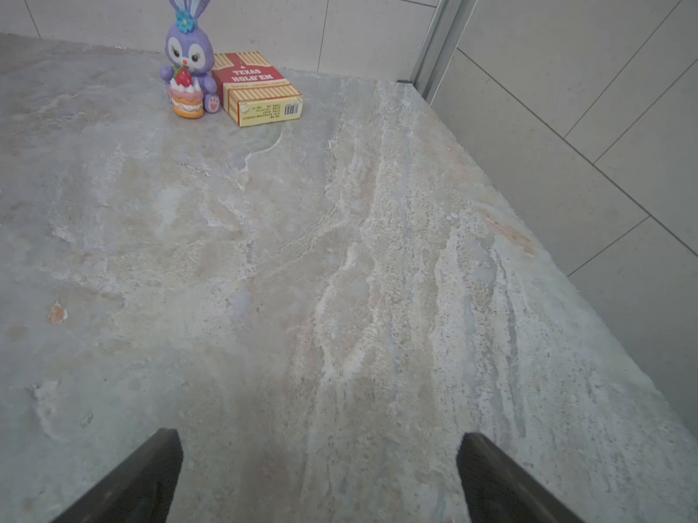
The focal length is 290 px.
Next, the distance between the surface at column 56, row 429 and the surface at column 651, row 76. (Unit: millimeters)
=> 411
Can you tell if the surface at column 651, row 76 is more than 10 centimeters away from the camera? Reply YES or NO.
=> YES
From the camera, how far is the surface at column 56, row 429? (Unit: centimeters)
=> 10.5
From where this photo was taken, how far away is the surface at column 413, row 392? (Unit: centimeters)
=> 15.8
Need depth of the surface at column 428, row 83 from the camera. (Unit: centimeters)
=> 42.2
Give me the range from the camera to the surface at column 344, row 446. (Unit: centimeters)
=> 13.3
